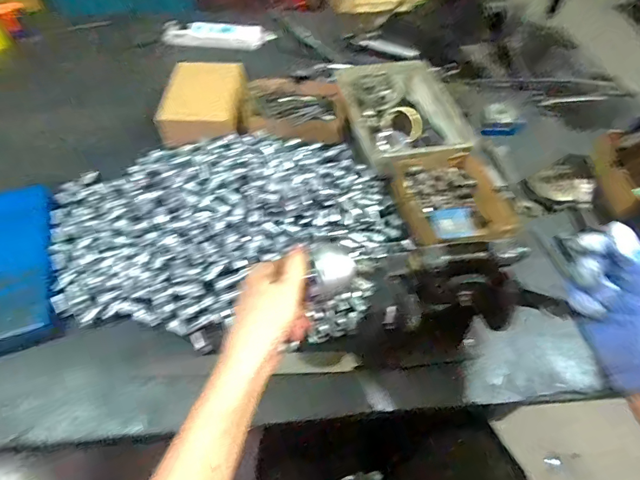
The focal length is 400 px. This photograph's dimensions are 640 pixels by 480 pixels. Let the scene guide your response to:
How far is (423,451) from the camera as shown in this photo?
0.576m

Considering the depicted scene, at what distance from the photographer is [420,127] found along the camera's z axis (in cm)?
68.8

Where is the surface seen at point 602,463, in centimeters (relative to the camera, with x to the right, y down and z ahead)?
(65.8, 52.1, 93.9)

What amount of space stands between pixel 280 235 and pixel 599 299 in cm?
35.9

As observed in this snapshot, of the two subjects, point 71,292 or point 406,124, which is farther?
point 406,124

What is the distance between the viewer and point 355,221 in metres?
0.582

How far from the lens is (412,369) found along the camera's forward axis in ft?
1.590

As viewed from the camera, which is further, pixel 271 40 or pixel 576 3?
pixel 576 3

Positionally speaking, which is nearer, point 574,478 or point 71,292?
point 71,292

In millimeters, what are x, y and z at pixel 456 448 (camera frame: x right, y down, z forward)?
(194, 296, 571)

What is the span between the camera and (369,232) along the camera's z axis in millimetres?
578

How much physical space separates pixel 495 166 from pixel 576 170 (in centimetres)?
12.7

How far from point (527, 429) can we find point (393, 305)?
30.03 inches

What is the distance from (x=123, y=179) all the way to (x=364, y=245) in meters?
0.379

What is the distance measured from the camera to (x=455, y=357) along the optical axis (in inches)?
19.32

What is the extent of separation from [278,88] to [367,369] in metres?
0.540

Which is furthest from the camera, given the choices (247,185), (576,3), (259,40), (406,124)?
(576,3)

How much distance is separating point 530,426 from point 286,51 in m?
1.079

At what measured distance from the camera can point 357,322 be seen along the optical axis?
49.4 cm

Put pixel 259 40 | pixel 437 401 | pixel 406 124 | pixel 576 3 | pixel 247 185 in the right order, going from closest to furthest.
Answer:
pixel 437 401
pixel 247 185
pixel 406 124
pixel 259 40
pixel 576 3

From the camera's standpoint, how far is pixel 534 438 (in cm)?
99.7

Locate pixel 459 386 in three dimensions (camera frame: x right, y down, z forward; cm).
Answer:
(16.7, 17.4, 48.1)

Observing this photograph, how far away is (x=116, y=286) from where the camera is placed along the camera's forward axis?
50.7cm
